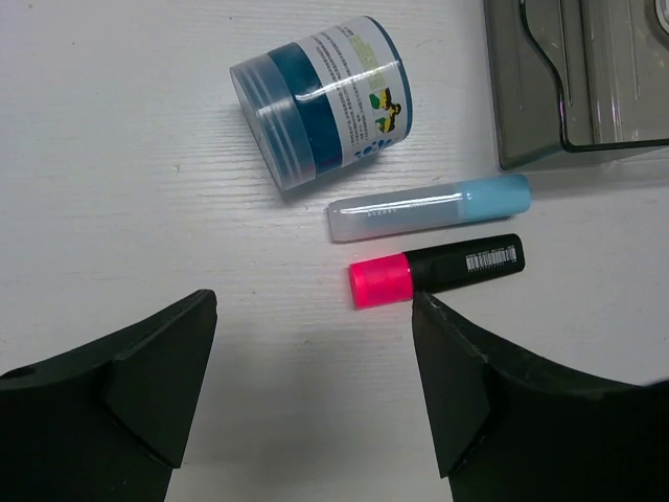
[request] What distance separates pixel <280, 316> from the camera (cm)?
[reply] 23.8
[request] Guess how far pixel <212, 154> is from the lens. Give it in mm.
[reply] 233
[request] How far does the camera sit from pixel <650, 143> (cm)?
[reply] 19.3
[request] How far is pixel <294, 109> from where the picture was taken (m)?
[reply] 0.174
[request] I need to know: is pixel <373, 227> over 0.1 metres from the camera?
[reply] yes
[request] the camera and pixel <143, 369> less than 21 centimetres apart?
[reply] yes
